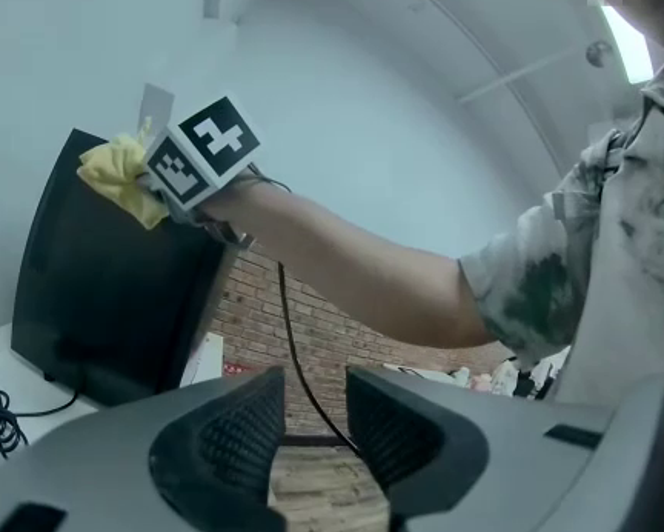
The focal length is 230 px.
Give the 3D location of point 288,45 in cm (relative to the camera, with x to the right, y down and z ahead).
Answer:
(-24.6, -133.9, 104.6)

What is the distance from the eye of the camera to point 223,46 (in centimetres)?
88.0

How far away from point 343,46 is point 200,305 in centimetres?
181.9

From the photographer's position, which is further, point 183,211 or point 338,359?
point 338,359

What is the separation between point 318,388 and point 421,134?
77.63 inches

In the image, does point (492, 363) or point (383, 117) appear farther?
point (492, 363)

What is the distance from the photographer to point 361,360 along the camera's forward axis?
1.602 m

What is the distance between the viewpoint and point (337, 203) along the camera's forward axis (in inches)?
50.13

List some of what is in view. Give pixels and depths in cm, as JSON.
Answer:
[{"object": "black fridge", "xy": [108, 286], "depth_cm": 29.1}]

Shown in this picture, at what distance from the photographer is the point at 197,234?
343 mm

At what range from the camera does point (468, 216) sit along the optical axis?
1853 millimetres

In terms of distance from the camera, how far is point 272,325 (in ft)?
4.310

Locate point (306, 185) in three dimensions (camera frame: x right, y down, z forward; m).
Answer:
(-0.133, -0.431, 1.181)

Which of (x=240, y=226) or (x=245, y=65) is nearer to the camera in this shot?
(x=240, y=226)

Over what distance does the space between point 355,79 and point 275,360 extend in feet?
6.181

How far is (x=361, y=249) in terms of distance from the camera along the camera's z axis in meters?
0.218

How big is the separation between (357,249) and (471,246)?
2.084 metres

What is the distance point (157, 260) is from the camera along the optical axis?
0.322 m
